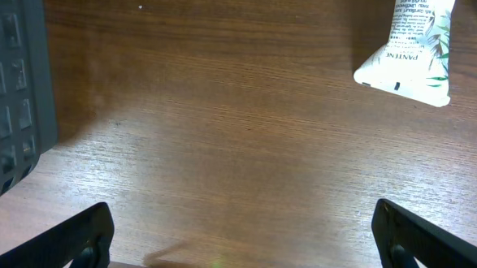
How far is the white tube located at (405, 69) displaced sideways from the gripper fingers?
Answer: right by 12.6 cm
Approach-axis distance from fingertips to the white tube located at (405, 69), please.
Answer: about 13.1 cm
